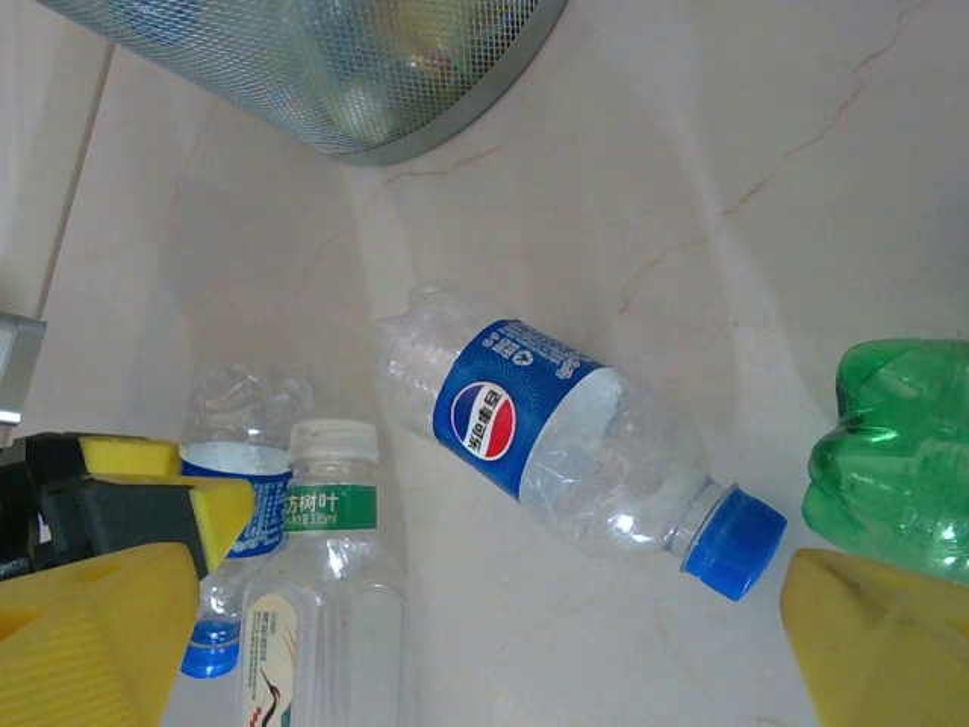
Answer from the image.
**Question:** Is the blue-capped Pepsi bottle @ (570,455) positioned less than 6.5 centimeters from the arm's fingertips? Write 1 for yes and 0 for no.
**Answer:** 0

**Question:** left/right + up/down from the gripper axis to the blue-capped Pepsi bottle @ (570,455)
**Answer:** right by 2.5 centimeters; down by 3.6 centimeters

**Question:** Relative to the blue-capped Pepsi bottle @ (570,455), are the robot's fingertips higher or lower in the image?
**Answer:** lower

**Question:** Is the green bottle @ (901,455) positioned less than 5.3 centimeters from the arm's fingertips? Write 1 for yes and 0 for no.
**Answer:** 0

